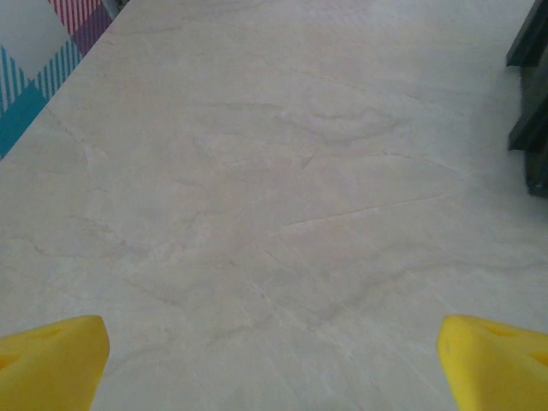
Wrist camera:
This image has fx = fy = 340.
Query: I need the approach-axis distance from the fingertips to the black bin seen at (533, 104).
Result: Around 5.2 inches forward.
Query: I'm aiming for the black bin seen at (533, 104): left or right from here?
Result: Easy: right.
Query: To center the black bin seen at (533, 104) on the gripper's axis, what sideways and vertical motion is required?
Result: The gripper should go 6.1 inches right and 1.6 inches up.
